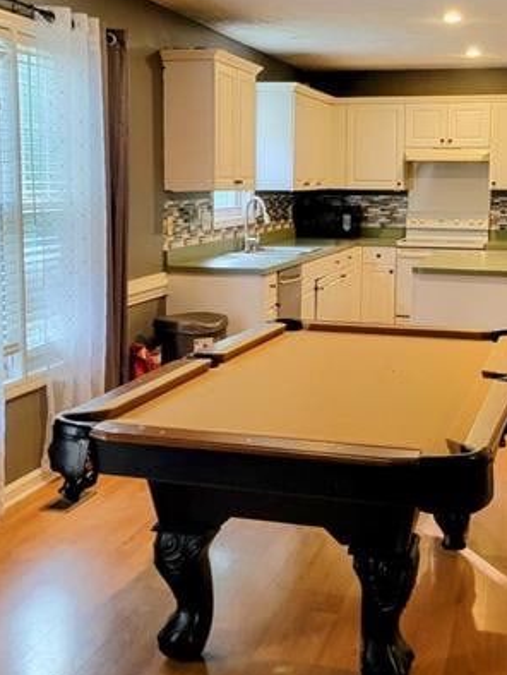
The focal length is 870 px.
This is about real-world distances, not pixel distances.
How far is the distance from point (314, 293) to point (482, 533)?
121 inches

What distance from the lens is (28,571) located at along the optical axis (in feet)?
10.6

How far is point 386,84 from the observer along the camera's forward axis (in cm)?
791

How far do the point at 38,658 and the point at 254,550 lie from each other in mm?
982

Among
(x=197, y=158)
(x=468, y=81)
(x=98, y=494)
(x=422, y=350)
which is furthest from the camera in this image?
(x=468, y=81)

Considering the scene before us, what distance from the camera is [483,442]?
2.09m

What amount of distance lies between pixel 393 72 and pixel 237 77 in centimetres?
299

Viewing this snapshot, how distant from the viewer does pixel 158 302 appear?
5162 mm

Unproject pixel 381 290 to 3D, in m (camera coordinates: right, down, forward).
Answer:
(1.13, -0.42, 7.69)

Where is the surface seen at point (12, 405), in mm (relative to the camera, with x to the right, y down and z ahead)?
(-1036, 288, 3845)

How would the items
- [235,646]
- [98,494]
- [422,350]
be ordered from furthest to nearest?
[98,494] → [422,350] → [235,646]

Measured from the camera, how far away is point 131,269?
4.79 m

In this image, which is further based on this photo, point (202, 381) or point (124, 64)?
point (124, 64)

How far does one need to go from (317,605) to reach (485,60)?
5496mm

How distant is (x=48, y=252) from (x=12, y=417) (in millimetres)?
751

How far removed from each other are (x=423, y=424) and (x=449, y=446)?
0.81ft

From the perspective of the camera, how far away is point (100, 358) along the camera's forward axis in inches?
166

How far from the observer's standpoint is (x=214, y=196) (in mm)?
6043

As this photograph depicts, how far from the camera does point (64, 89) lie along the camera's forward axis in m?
3.88

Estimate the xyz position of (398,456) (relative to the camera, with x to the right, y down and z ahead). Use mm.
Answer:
(333, 272, 2003)

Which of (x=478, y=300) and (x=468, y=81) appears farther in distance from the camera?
(x=468, y=81)

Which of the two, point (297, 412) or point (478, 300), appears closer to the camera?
point (297, 412)

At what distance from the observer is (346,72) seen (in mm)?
8019
